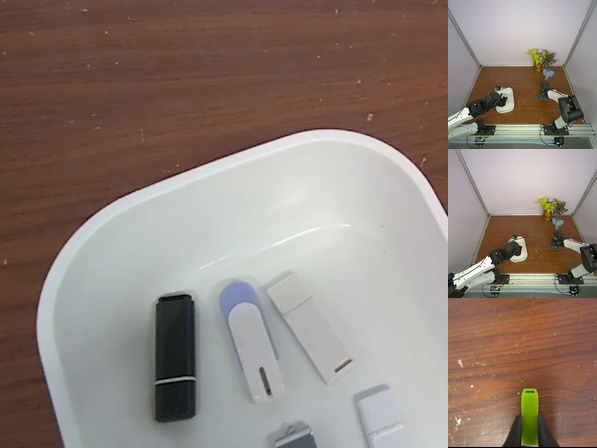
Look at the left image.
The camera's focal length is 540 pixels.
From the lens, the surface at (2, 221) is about 343 mm away.
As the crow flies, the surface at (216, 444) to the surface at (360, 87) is 206 mm.
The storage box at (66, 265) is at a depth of 247 mm.
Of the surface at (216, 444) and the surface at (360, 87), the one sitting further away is the surface at (360, 87).
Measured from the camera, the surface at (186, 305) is 293 mm away.
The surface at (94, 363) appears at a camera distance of 264 mm.
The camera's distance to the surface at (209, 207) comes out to 276 mm.
